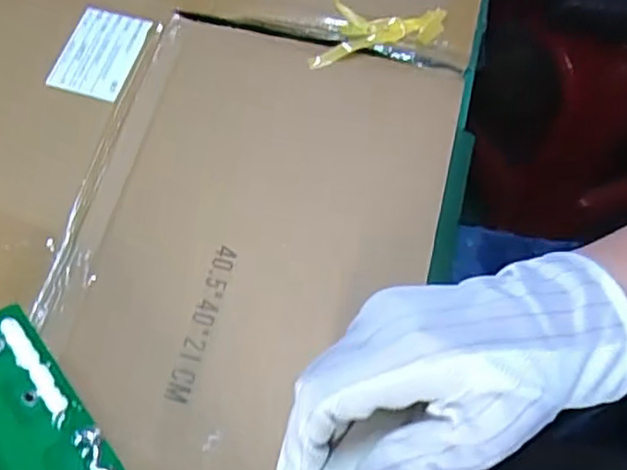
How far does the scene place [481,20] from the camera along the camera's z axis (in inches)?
18.30

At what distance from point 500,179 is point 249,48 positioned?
0.608m

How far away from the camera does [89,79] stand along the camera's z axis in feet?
1.360

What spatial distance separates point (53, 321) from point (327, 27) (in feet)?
0.834

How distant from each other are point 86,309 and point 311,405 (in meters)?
0.169

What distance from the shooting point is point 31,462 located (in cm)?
24.5

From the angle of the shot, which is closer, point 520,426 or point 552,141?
point 520,426

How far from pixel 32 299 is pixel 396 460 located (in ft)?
0.728

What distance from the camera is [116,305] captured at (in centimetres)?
36.9

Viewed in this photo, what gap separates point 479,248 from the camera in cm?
49.9

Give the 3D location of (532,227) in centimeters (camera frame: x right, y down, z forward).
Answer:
(33.2, -1.3, 108.0)

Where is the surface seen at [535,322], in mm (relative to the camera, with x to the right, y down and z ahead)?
(83, 33, 270)

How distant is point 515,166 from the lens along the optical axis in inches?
37.25

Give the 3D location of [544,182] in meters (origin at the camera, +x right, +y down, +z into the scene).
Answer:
(0.322, -0.076, 0.992)

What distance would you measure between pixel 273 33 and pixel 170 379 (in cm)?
23.7

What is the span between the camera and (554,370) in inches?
10.45

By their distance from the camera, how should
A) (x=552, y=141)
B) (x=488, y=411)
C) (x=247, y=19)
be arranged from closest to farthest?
(x=488, y=411) → (x=247, y=19) → (x=552, y=141)

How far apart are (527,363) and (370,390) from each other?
0.059 m

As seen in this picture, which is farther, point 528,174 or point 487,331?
point 528,174

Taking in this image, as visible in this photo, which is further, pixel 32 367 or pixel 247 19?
pixel 247 19

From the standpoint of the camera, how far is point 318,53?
0.436m

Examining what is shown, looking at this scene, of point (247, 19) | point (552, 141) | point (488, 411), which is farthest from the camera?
point (552, 141)

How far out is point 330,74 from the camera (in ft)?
1.424
